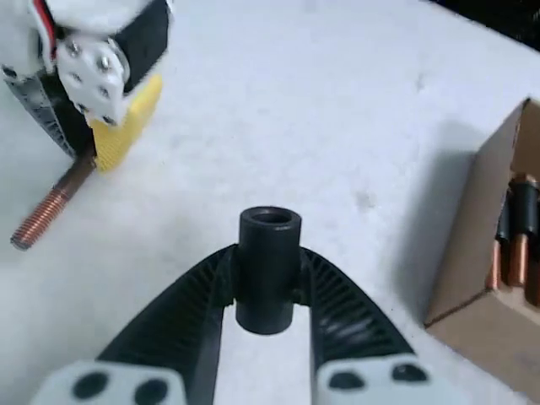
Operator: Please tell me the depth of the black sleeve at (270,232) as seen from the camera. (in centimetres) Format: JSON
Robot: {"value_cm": 11.5}
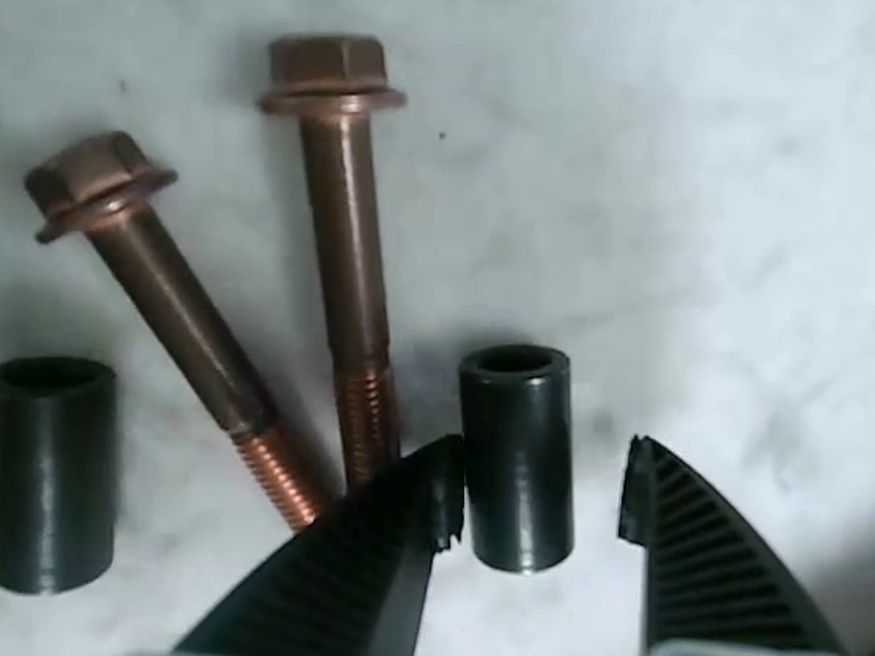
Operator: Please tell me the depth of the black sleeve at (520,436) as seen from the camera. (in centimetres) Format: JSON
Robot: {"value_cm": 11.0}
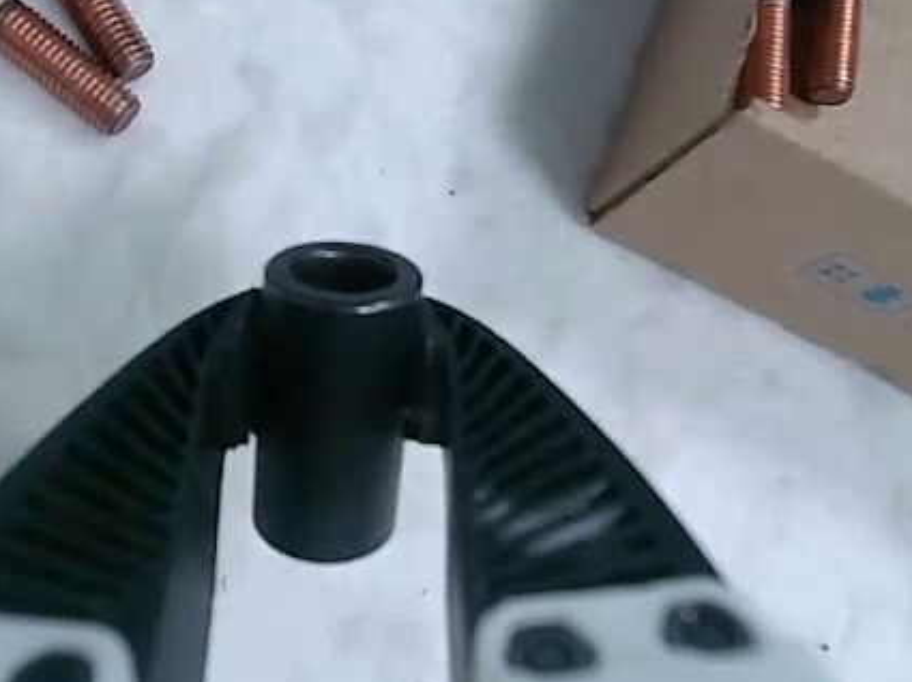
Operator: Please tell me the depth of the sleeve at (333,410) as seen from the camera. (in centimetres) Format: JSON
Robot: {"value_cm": 11.4}
